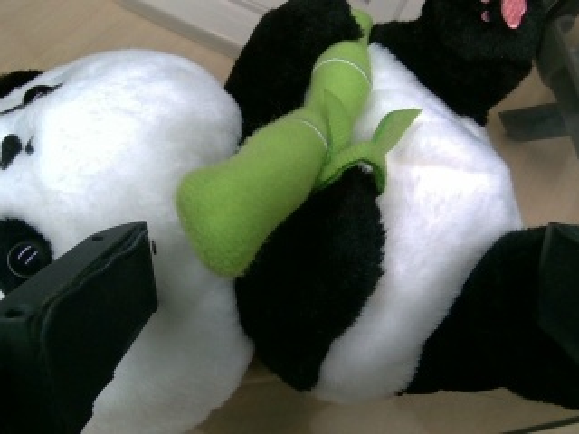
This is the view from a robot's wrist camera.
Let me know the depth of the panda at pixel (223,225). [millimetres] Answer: 70 mm
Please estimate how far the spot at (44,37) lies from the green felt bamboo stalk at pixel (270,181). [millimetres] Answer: 266 mm
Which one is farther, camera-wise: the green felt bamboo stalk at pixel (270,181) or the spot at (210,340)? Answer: the spot at (210,340)
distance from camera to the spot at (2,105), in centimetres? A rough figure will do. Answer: 12 cm
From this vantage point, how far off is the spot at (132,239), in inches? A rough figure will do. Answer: 3 in
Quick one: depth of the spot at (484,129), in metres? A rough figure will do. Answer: 0.15 m
